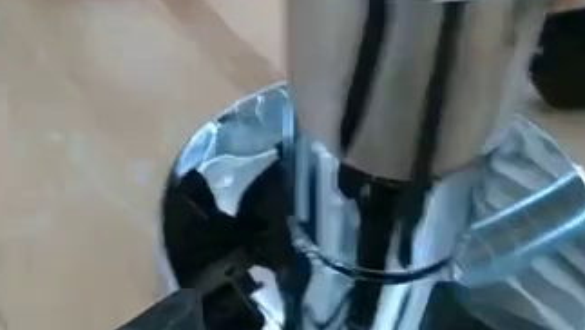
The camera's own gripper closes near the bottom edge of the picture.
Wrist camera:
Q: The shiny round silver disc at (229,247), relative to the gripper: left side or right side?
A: left
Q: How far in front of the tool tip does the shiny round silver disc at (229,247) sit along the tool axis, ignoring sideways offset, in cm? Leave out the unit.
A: 2.1
